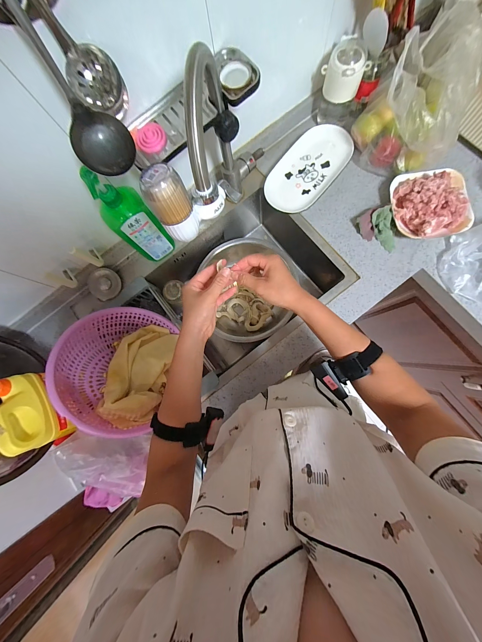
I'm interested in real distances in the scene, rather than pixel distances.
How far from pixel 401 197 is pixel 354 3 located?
43.5 cm

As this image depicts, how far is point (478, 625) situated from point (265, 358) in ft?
1.52

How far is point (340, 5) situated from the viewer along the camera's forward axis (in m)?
0.49

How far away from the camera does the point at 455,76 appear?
455mm

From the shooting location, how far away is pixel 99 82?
1.107ft

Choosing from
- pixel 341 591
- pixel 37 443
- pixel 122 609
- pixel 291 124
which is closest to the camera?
pixel 341 591

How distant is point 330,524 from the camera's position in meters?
0.22

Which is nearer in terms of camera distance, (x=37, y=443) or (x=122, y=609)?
(x=122, y=609)

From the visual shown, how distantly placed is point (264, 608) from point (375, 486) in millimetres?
136

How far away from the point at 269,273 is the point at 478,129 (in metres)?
0.69

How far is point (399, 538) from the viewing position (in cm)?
18.6

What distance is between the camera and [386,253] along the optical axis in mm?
591

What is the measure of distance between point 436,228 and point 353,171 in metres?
0.26

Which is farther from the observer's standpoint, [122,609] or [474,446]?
[474,446]

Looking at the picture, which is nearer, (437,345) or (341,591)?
(341,591)

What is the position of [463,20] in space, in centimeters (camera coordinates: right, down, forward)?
(43.4, -58.6, 44.9)

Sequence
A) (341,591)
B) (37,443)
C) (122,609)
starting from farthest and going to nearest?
(37,443), (122,609), (341,591)

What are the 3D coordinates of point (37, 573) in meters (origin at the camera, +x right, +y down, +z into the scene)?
(-0.389, 0.481, 0.439)

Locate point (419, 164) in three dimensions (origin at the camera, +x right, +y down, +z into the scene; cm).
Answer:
(43.3, -37.9, 55.8)

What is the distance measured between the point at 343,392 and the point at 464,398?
0.82 m

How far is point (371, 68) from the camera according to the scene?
541 mm

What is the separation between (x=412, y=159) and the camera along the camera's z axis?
1.793ft

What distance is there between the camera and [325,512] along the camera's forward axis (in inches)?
8.84
